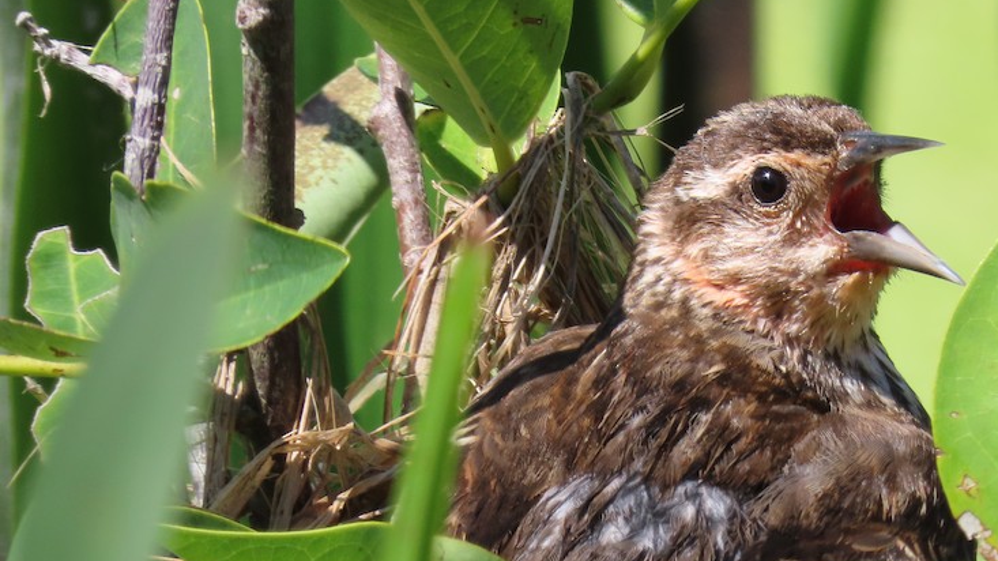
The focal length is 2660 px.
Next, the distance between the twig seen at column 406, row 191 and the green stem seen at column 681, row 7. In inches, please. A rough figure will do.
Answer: It's about 3 inches.
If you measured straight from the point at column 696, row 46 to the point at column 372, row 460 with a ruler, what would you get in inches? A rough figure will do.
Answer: About 9 inches.
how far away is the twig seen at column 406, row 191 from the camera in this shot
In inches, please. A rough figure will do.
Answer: 19 inches or so.
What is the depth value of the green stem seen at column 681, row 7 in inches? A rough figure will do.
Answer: 16 inches, roughly.
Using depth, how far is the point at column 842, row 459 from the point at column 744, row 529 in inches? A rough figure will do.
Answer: ~1 inch
